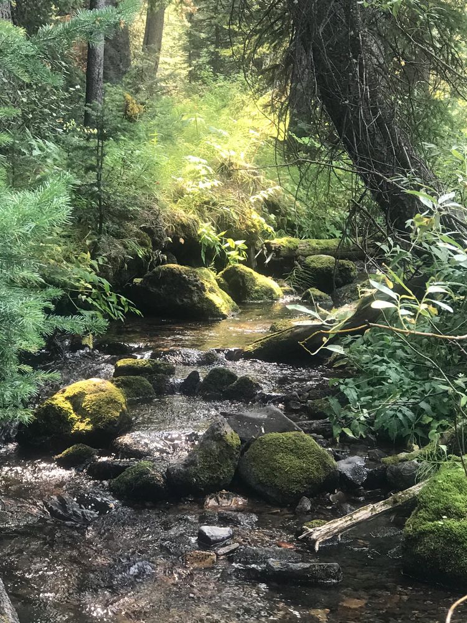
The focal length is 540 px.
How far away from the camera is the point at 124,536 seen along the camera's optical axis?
146 inches

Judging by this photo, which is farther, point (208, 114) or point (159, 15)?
point (159, 15)

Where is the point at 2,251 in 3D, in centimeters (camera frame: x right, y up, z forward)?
(-106, 28, 248)

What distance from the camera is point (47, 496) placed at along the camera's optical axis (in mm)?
4168

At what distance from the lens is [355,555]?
3.46 meters

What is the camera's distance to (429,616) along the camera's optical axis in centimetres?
284

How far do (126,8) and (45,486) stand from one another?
3500 millimetres

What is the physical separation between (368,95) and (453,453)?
11.6 feet

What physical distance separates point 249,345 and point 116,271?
2.52 m

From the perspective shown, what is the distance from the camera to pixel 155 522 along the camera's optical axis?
3.89 m

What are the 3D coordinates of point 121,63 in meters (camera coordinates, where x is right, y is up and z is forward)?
(-3.90, 8.58, 18.70)

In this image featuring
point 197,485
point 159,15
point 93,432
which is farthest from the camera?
point 159,15

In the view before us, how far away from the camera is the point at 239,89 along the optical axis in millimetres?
16203

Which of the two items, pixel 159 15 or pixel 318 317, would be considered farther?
pixel 159 15

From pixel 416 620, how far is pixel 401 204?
407 centimetres

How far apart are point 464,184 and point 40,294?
104 inches

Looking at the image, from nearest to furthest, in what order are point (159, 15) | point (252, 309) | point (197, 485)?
point (197, 485), point (252, 309), point (159, 15)

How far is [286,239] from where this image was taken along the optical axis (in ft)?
43.2

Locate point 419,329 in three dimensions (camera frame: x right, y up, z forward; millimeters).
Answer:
(1663, -159, 4824)

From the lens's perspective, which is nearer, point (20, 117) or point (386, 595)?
point (386, 595)

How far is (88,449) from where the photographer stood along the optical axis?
4.84 meters

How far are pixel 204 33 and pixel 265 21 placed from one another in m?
15.0

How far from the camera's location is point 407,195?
5.62m
